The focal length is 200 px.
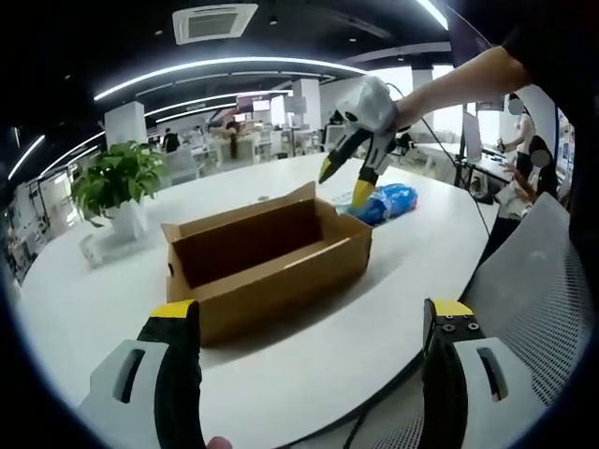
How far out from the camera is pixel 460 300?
0.226m

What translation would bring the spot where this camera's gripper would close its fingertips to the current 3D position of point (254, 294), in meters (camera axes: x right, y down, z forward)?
(-0.057, 0.037, 0.082)

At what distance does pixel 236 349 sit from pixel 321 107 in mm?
7338

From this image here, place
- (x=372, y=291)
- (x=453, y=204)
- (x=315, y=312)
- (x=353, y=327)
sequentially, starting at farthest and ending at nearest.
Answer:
(x=453, y=204), (x=372, y=291), (x=315, y=312), (x=353, y=327)

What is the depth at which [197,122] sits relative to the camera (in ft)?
16.938

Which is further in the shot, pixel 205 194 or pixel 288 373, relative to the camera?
pixel 205 194

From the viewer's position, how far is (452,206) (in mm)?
518

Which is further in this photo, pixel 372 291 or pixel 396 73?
pixel 396 73

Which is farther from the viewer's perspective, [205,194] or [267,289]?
[205,194]

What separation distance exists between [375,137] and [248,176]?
76.4 centimetres

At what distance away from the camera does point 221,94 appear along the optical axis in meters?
5.022

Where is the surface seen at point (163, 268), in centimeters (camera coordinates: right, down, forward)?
(-31.4, 11.4, 33.8)

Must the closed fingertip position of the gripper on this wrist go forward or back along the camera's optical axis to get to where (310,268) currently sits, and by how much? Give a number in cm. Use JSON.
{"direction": "forward", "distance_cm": 11.3}

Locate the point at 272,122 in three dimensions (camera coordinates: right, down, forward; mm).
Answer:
(-900, -2502, 4756)

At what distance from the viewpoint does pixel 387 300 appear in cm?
26.1

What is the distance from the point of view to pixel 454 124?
329.4cm

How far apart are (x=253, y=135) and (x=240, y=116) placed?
4.936 feet

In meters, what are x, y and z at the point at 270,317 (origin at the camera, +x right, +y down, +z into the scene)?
(-0.049, 0.134, 0.235)

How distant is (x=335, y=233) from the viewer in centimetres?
36.8

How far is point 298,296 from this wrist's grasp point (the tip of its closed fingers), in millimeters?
133

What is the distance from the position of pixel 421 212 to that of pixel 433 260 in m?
0.214

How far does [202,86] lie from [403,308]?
6556 millimetres

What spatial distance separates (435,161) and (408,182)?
1879mm

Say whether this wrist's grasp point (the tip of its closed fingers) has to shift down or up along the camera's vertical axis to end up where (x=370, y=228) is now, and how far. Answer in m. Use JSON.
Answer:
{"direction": "up", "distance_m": 0.033}

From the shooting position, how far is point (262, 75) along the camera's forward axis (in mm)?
4711

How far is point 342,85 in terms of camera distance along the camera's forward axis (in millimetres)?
5415

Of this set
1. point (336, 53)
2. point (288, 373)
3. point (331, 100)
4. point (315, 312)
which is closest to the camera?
point (288, 373)
